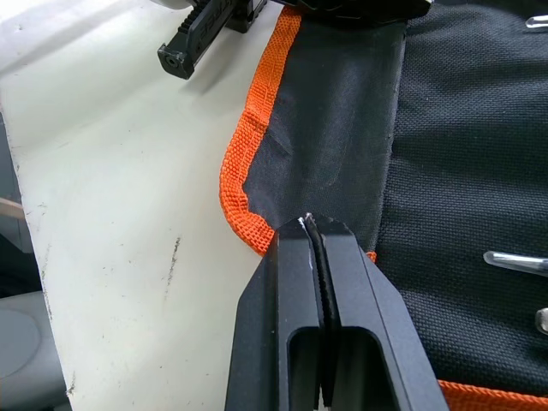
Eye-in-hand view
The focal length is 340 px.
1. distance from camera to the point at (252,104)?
Around 12.4 cm.
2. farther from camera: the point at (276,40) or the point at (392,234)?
The more distant is the point at (276,40).
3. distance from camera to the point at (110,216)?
Its depth is about 11.4 cm.
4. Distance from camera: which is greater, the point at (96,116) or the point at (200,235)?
Looks like the point at (96,116).
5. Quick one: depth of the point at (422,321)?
The depth is 8.4 cm.
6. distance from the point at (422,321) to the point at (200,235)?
Approximately 6.6 cm.
